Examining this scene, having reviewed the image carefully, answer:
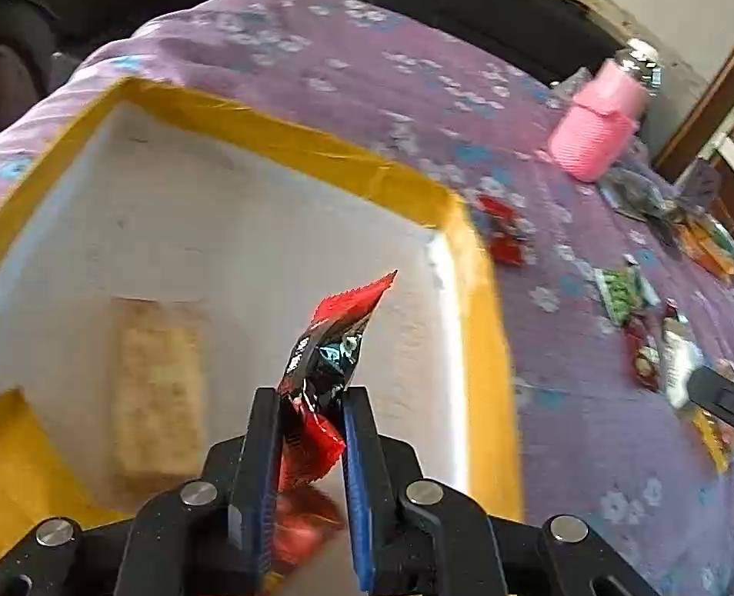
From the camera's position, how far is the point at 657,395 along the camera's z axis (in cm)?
33.6

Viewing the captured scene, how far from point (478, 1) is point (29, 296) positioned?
1.526 meters

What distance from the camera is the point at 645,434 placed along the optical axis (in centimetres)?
30.0

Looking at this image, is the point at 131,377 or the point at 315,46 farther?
the point at 315,46

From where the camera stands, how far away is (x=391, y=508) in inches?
2.92

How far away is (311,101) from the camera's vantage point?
0.319m

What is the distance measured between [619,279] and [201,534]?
39.8 cm

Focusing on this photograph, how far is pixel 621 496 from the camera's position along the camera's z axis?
0.254 meters

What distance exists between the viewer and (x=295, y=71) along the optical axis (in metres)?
0.377

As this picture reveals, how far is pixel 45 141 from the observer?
0.702 ft

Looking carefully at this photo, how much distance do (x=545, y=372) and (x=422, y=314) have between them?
9.6 centimetres

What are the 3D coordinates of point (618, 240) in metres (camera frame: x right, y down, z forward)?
(0.275, -0.059, 0.461)

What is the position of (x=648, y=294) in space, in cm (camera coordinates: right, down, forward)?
(26.0, 0.0, 38.2)

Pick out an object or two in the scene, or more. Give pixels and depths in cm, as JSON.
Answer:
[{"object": "pink knitted bottle", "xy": [602, 132], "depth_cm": 46.9}, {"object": "beige biscuit pack", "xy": [159, 390], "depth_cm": 16.5}]

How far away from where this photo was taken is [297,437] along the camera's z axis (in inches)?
4.51

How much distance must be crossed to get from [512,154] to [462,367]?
281 mm

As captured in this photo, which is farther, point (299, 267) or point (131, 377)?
point (299, 267)

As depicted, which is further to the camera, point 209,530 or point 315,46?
point 315,46
